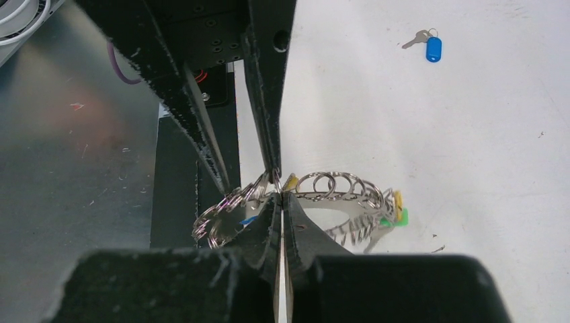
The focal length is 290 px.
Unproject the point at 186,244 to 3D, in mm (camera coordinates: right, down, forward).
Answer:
(-128, 104, 375)

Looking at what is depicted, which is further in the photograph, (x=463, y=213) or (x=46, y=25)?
(x=46, y=25)

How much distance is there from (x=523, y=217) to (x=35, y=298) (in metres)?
0.615

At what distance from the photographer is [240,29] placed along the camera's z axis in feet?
0.444

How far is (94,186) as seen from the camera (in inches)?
16.78

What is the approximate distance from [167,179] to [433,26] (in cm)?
48.2

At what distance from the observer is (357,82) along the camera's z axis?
0.443 metres

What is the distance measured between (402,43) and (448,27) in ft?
0.259

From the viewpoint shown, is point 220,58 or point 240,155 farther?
point 240,155

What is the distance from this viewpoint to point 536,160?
0.363 metres

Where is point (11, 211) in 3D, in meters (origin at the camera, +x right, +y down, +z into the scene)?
(-0.407, 0.070, 0.427)

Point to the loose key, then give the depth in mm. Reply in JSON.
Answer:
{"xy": [433, 49], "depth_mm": 445}

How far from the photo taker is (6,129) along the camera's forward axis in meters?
0.491

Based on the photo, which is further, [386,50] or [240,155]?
[386,50]

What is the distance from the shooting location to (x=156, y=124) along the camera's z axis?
18.01 inches

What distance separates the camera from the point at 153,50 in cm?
10.9

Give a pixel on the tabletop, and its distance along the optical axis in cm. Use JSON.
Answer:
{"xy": [470, 134], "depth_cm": 38.8}

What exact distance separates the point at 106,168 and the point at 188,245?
187 millimetres

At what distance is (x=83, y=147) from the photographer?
0.457 metres
